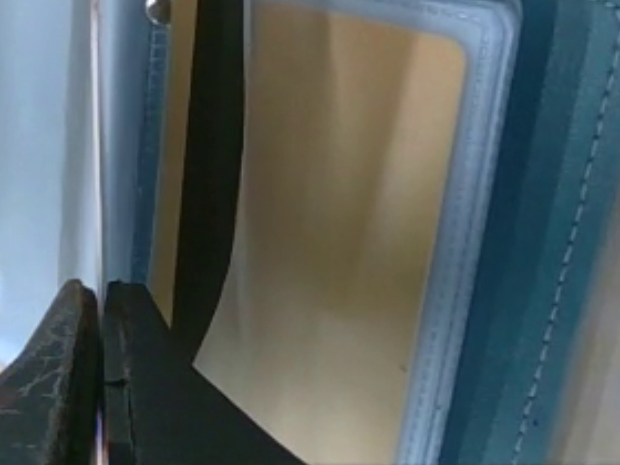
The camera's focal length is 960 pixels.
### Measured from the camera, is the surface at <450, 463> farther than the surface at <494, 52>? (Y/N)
Y

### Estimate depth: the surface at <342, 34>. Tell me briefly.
Measured from the camera, the surface at <342, 34> is 13.4 centimeters away.

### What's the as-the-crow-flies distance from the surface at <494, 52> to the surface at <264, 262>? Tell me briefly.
Going straight from the surface at <494, 52> to the surface at <264, 262> covers 5.1 centimeters.

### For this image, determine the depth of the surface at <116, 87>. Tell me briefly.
In camera coordinates, the surface at <116, 87> has a depth of 16.7 centimeters.

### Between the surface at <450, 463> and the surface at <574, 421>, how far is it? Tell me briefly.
The distance of the surface at <574, 421> from the surface at <450, 463> is about 1.9 centimeters.

